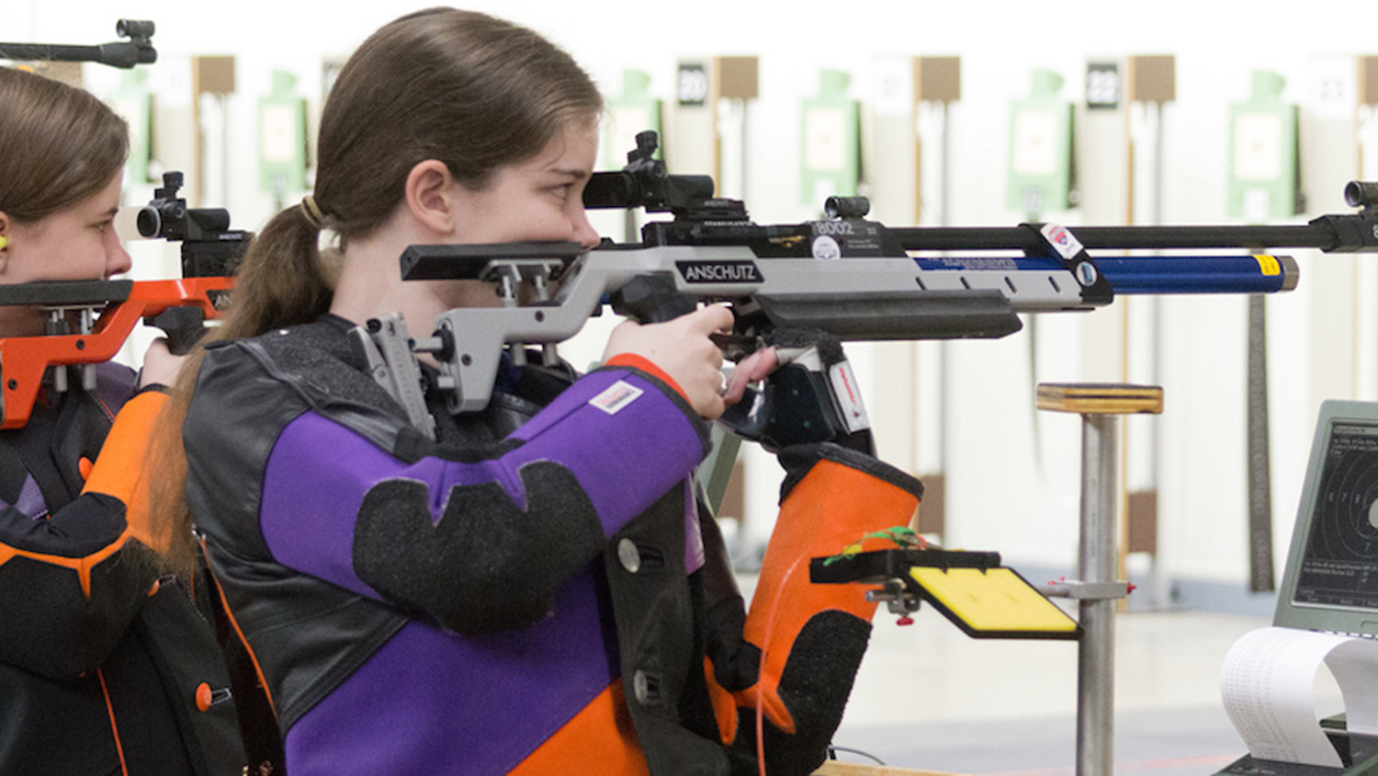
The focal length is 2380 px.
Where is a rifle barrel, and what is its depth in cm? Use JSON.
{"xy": [1113, 236], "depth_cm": 205.4}
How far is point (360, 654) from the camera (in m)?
1.607
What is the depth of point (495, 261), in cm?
167.9
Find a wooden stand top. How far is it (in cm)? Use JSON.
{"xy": [1100, 398], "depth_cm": 206.2}
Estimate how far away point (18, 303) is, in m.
2.121
